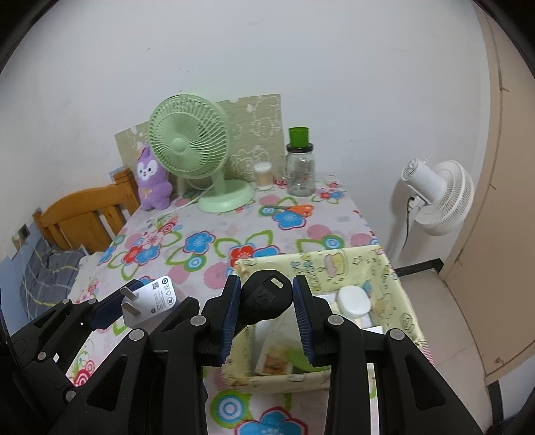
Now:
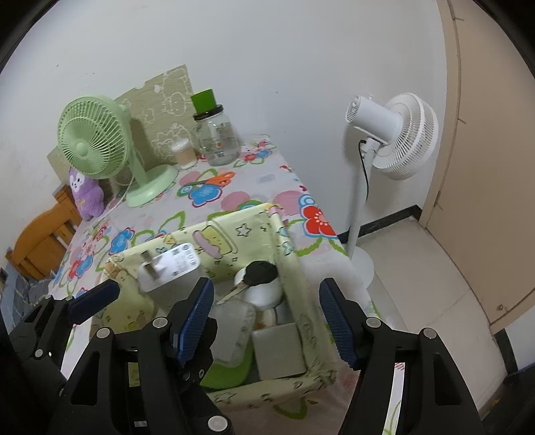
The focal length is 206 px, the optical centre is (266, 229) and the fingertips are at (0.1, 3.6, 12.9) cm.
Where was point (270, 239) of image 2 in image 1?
[369, 269]
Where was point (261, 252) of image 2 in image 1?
[358, 277]
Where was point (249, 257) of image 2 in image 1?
[351, 279]
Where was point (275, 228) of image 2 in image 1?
[384, 262]
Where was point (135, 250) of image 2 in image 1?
[272, 259]
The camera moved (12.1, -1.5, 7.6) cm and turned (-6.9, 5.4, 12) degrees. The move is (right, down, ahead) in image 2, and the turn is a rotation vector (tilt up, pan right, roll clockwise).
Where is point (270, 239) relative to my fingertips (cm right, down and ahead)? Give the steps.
Same point in image 1: (369, 269)
Lens distortion: too large to triangulate
Estimated depth ≈ 20.0 cm
Right of the camera = (x - centre x) × depth / focal length = (270 - 266) × 20.0 / 206 = 0.4 cm
Down from the camera = (y - centre y) × depth / focal length = (239 - 229) × 20.0 / 206 = 1.0 cm
Offset = (right, down, depth) - fingertips = (0.4, 1.0, 20.0) - (0.1, 3.6, 12.9) = (0.3, -2.6, 7.1) cm
Would closing now pinch that exact spot? no
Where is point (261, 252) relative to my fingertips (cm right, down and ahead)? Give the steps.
Same point in image 1: (358, 277)
Lens distortion: too large to triangulate
Estimated depth ≈ 21.0 cm
Right of the camera = (x - centre x) × depth / focal length = (261 - 266) × 21.0 / 206 = -0.5 cm
Down from the camera = (y - centre y) × depth / focal length = (252 - 229) × 21.0 / 206 = 2.3 cm
Offset = (right, down, depth) - fingertips = (-0.5, 2.3, 21.0) - (0.1, 3.6, 12.9) = (-0.6, -1.3, 8.1) cm
Would closing now pinch that exact spot? no
